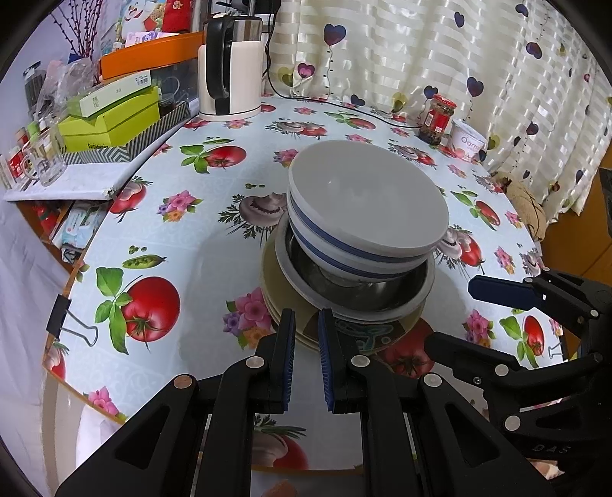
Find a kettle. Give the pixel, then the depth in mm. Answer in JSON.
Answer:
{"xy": [230, 69], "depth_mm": 324}

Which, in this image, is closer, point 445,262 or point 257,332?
point 257,332

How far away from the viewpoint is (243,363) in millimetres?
78

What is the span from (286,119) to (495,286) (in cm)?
48.2

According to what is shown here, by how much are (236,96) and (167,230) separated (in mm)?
325

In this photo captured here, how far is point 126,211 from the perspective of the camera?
0.244 metres

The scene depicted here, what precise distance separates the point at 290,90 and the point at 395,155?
55.1cm

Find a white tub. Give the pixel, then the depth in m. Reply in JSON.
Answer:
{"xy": [469, 140], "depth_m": 0.441}

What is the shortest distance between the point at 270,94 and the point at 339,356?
2.245 ft

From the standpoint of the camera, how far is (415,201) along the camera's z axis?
0.477ft

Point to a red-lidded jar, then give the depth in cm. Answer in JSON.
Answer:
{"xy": [436, 119], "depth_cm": 44.0}

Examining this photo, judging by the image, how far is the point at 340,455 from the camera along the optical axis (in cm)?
13.2

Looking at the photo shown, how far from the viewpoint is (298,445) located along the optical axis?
0.443ft

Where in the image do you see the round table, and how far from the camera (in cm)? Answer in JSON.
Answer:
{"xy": [184, 245], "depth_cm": 22.7}

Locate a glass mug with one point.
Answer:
(46,161)

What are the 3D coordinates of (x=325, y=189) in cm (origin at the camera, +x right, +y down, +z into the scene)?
(1.3, -4.1, 14.0)

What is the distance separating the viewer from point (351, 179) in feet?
0.516

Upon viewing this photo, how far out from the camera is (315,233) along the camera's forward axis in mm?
124

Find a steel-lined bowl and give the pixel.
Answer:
(363, 293)

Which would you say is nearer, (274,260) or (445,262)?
(274,260)

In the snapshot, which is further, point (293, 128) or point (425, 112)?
point (425, 112)

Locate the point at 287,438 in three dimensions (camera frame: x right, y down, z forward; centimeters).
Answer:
(-1.2, 13.6, 13.8)

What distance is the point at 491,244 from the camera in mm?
299
